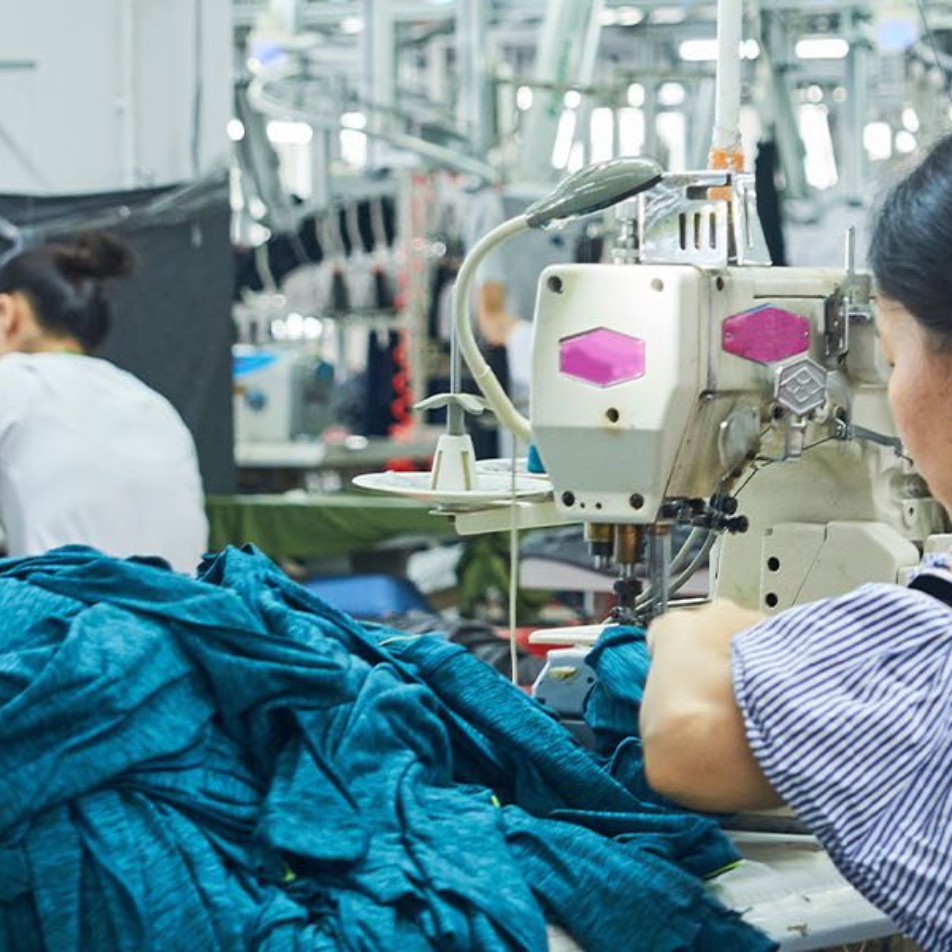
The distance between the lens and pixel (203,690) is 203.2 cm.
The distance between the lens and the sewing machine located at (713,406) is 226.3 cm.
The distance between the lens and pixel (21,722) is 194.2 cm.
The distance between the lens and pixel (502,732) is 210.3 cm.
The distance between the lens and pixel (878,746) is 185.9 cm.
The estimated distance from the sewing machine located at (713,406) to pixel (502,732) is 28.1 cm.
